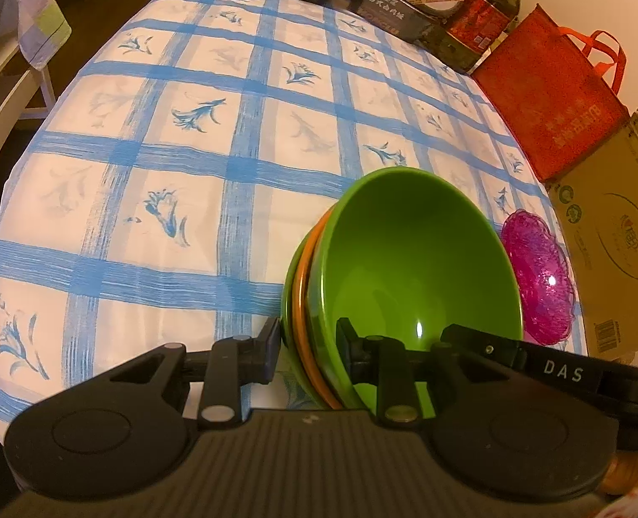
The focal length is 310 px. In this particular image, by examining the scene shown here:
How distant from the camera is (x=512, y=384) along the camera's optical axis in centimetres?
6.6

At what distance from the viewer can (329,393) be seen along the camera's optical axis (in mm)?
118

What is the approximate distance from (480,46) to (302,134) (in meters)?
0.568

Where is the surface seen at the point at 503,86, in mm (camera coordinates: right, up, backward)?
(439, 400, -559)

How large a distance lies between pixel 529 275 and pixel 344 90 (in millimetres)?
367

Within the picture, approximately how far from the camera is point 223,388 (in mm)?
72

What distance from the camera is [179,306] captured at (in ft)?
0.672

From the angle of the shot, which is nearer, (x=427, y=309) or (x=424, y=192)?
(x=424, y=192)

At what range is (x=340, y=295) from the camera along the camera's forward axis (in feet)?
0.608

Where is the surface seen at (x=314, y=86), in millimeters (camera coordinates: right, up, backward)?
(-5, 216, -351)

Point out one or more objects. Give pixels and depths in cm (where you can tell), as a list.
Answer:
- red tote bag (550, 108): 47.4 cm
- pink glass dish (541, 281)
- orange bowl (299, 318): 12.2 cm
- green bowl (419, 268): 20.3 cm
- blue-checked tablecloth (159, 159): 23.7 cm

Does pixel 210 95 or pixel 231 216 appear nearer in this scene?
pixel 231 216

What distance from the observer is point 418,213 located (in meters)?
0.185

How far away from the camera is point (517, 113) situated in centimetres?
55.2

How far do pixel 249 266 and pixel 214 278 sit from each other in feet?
0.096

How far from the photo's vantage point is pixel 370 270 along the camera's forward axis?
197 millimetres

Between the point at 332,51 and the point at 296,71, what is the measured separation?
106mm

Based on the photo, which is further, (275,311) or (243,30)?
(243,30)
